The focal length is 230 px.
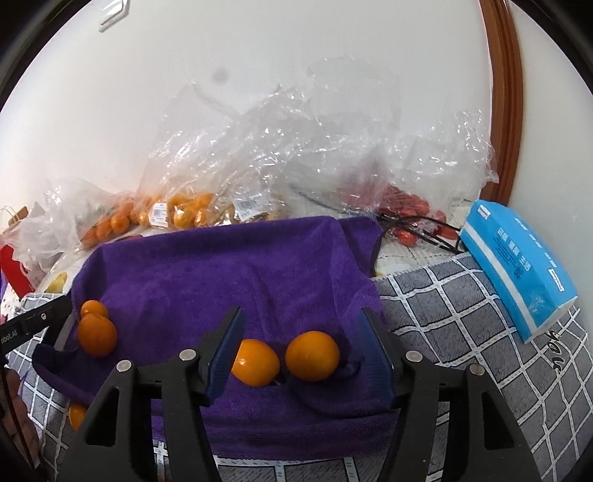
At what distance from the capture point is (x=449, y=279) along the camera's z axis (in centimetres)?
18.9

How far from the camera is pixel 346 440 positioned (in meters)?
0.086

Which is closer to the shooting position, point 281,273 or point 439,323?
point 439,323

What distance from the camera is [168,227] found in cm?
30.5

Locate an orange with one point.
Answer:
(77, 415)

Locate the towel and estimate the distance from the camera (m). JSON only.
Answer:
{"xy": [230, 267], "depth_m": 0.234}

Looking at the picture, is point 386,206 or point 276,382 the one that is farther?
point 386,206

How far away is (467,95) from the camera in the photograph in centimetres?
27.4

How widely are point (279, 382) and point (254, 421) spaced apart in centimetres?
3.3

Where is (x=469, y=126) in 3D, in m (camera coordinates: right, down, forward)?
(0.259, -0.194, 0.239)

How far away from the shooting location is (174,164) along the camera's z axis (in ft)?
0.984

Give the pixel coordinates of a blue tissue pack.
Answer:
(519, 267)

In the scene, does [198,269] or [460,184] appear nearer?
[198,269]

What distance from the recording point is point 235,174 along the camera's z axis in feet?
0.938

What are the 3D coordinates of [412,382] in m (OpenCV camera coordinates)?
(0.037, 0.043, 0.061)

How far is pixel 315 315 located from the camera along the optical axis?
0.595ft

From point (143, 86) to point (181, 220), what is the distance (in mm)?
284

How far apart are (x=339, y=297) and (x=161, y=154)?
337 mm

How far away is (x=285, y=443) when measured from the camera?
3.35 inches

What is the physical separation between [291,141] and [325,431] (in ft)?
0.860
